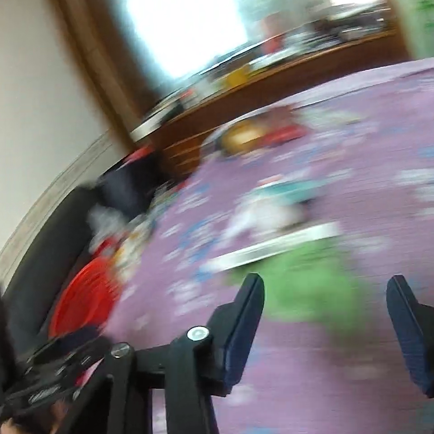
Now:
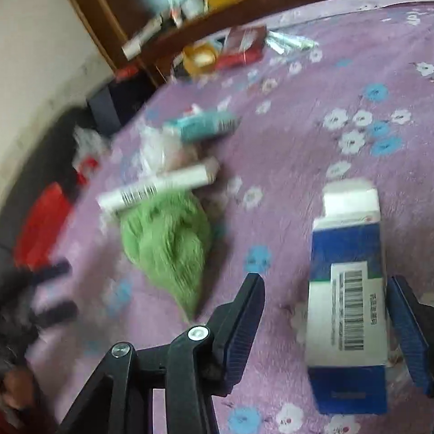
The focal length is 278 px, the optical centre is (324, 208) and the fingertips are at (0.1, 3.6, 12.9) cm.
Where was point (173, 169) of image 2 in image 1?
[290, 226]
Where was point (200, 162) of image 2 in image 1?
[314, 220]
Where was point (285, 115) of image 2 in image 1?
[370, 178]
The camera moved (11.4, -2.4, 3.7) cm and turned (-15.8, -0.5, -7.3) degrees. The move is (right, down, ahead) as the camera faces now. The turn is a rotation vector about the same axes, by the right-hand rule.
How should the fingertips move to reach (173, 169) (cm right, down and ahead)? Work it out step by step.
Match in image 1: (290, 226)
Lens distortion: too large to triangulate
Depth ≈ 21.4 cm
Right of the camera ≈ -13.1 cm
Down from the camera ≈ -3.4 cm
From the fingertips = (right, down, depth) − fingertips = (-13.1, -3.4, 21.4) − (0.1, 3.6, 12.9) = (-13.2, -7.0, 8.5) cm
If I closed now, would that point be between the fingertips? no
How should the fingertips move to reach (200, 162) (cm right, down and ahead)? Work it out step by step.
Match in image 1: (314, 220)
Lens distortion: too large to triangulate
Depth ≈ 22.7 cm
Right of the camera ≈ -11.0 cm
Down from the camera ≈ -4.0 cm
From the fingertips = (right, down, depth) − fingertips = (-11.0, -4.0, 22.7) − (0.1, 3.6, 12.9) = (-11.1, -7.6, 9.8) cm
If I closed now, would that point be between the fingertips? no
